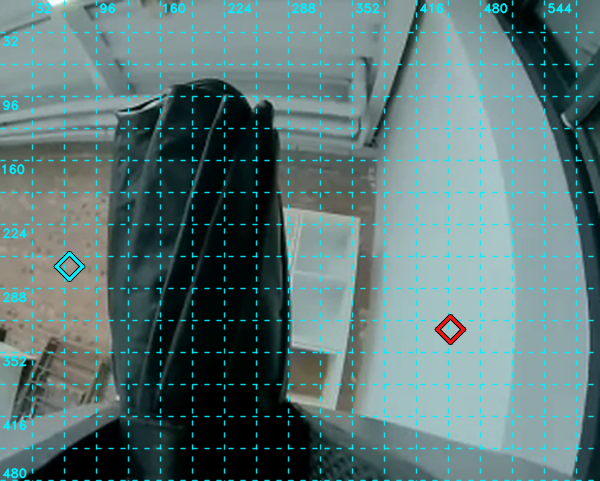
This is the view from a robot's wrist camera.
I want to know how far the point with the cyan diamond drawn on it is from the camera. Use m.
1.56m
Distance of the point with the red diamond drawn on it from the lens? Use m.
0.81m
